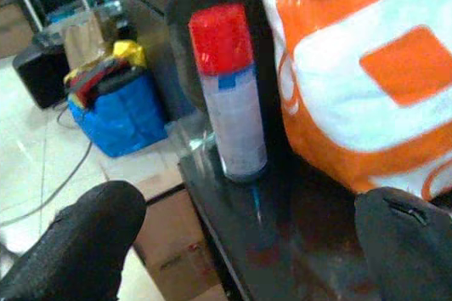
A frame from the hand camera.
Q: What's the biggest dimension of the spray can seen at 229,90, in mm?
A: 195 mm
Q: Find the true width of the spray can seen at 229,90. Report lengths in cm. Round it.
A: 6 cm
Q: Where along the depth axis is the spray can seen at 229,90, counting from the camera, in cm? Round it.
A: 35 cm
